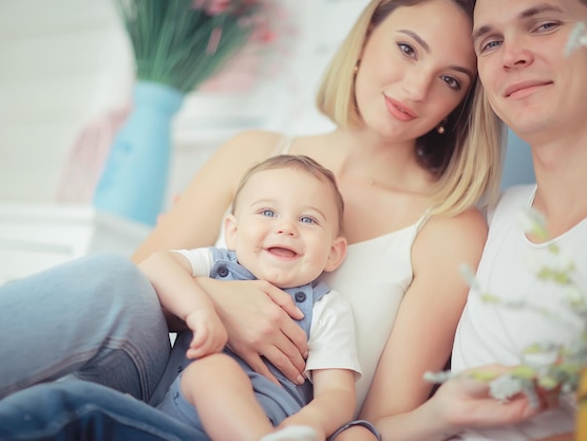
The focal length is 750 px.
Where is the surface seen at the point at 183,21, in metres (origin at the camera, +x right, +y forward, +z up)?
(-0.31, 2.11, 0.56)

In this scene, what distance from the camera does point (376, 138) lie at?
143 cm

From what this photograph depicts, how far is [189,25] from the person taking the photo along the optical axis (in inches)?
83.5

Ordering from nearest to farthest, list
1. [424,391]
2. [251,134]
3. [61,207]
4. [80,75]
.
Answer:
[424,391] → [251,134] → [61,207] → [80,75]

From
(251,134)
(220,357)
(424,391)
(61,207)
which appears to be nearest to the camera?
(220,357)

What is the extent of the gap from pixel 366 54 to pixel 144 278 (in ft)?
2.07

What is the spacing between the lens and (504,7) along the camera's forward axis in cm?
110

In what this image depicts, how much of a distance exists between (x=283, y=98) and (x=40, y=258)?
82 centimetres

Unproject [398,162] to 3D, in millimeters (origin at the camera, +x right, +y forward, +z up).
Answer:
(200, 1425, 111)

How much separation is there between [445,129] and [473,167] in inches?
5.4

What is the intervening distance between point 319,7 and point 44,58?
1087 millimetres

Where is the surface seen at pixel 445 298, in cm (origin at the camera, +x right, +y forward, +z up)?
(25, 122, -13)

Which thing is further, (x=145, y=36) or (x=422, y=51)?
(x=145, y=36)

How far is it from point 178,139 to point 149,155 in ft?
1.06

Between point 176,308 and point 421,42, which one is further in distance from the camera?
point 421,42

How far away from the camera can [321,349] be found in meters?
1.08

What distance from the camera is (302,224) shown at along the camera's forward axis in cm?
115

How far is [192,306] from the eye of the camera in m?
1.02

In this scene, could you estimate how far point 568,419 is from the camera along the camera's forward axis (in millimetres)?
959

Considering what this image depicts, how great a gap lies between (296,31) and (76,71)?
86cm

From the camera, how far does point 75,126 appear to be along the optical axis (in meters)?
2.60

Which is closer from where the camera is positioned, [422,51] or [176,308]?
[176,308]

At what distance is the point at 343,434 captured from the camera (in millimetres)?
965
